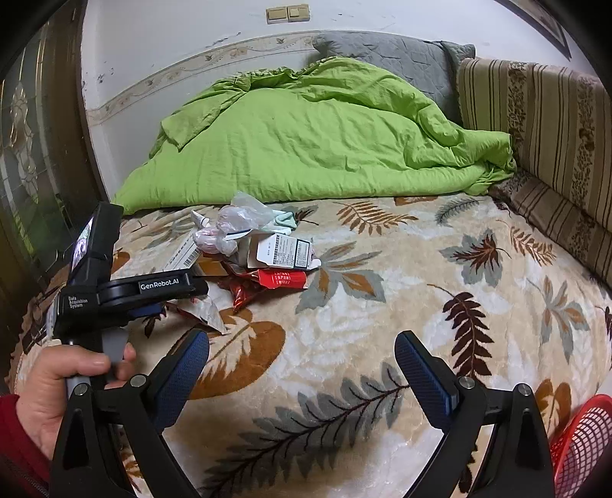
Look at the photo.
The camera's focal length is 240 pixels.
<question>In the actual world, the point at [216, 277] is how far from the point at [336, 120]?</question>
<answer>21.1 inches.</answer>
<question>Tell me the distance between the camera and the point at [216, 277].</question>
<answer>12.9 inches.</answer>
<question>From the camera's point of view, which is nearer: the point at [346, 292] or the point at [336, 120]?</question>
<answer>The point at [346, 292].</answer>
